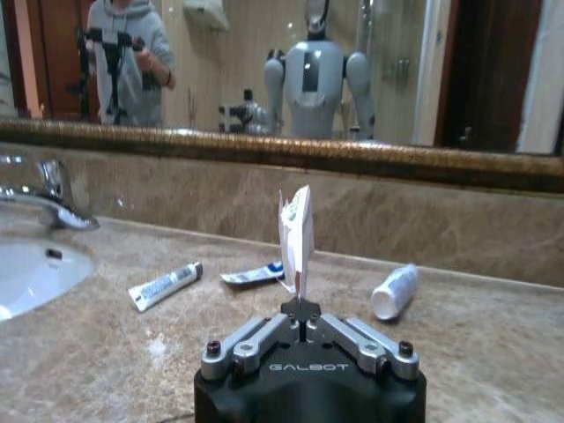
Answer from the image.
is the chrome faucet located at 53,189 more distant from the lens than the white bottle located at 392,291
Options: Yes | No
Yes
